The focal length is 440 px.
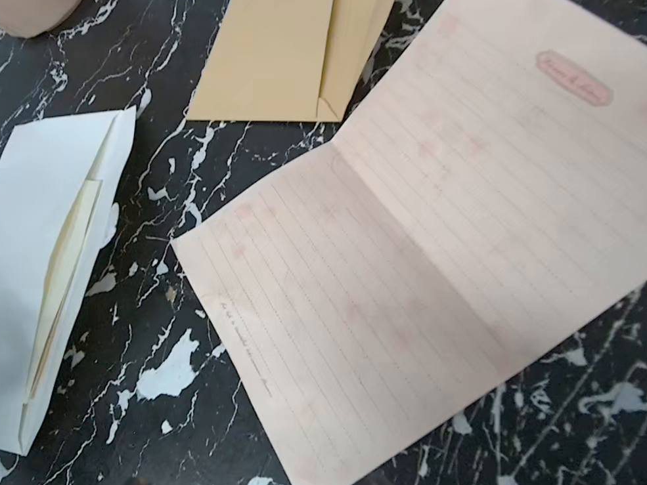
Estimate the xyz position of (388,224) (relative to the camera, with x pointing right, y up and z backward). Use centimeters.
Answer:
(2.9, 0.8, -22.3)

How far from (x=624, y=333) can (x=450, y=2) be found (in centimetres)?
15.6

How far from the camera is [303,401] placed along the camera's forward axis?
0.198 metres

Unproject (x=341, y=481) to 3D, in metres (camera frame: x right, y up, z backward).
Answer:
(0.006, -0.092, -0.184)

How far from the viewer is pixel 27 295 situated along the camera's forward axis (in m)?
0.259

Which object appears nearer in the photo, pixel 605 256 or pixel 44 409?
pixel 605 256

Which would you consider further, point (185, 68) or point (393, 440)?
point (185, 68)

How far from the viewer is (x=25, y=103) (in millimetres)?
339

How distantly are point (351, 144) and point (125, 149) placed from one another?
5.95 inches

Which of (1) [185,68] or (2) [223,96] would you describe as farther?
(1) [185,68]

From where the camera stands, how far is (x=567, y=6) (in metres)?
0.201

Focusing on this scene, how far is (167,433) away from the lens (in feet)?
0.684

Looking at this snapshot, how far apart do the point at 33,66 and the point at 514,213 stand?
0.392 meters

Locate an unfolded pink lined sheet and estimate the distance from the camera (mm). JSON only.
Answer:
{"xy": [496, 231], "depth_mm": 203}

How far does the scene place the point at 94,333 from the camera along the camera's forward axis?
24.0 cm

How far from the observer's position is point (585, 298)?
183mm

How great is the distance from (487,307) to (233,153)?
158mm

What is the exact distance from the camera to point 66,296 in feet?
0.815

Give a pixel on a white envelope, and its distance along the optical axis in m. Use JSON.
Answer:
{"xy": [27, 245], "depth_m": 0.274}
